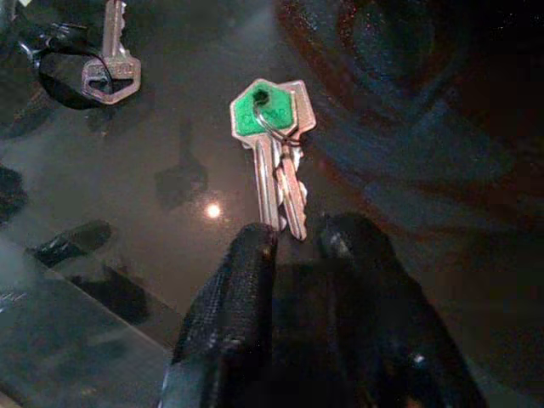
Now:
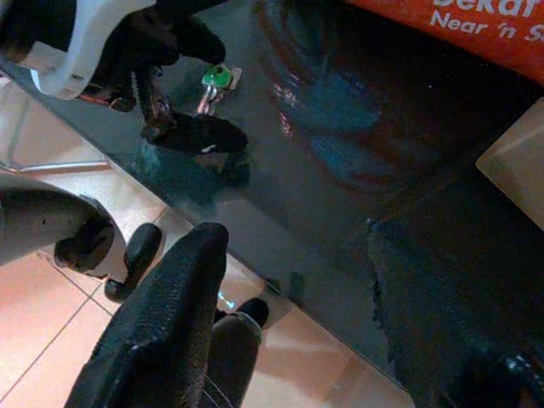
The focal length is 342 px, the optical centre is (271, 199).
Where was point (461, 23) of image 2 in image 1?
out of view
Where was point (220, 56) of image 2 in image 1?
moved
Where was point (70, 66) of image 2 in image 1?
out of view
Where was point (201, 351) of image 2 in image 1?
on the gripper
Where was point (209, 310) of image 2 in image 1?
on the gripper
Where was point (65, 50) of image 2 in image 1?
out of view
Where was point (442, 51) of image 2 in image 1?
out of view
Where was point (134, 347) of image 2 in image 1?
on the gripper
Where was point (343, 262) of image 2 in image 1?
out of view
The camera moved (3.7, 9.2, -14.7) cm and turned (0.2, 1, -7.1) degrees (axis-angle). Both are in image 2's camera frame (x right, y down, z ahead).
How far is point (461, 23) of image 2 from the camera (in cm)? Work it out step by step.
In image 1: out of view, so can't triangulate
Depth by eye ≈ 22.7 cm
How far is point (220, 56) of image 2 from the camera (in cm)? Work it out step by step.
In image 1: it moved, so can't triangulate
Depth by eye ≈ 24.7 cm
